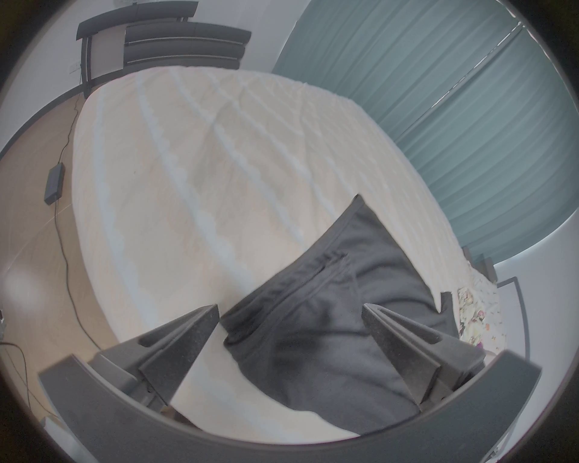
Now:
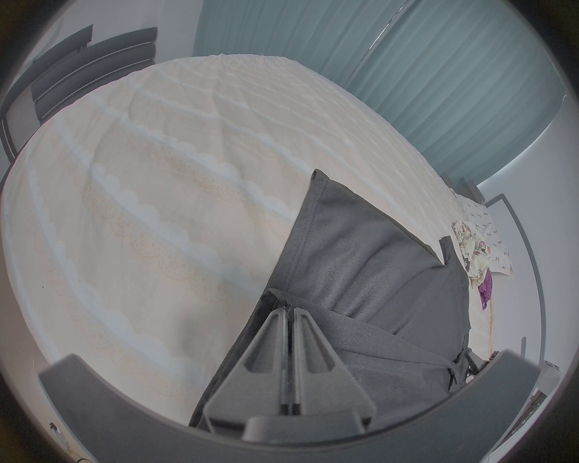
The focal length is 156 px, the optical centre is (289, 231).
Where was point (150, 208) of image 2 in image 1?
[254, 169]
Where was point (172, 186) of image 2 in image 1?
[270, 164]
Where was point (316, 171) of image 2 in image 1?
[357, 195]
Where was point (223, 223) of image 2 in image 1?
[296, 199]
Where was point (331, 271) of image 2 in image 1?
[353, 257]
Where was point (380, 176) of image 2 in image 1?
[403, 220]
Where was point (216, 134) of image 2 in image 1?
[300, 146]
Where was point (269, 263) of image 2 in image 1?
[316, 234]
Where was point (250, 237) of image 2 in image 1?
[310, 214]
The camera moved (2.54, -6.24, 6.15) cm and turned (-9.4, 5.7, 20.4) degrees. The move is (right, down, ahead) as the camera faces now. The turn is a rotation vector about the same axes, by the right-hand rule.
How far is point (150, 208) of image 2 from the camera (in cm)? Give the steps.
Same point in image 1: (254, 169)
Lens distortion: too large to triangulate
Depth ≈ 10.1 cm
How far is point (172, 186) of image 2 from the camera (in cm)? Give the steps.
Same point in image 1: (270, 164)
Lens distortion: too large to triangulate
Depth ≈ 11.6 cm
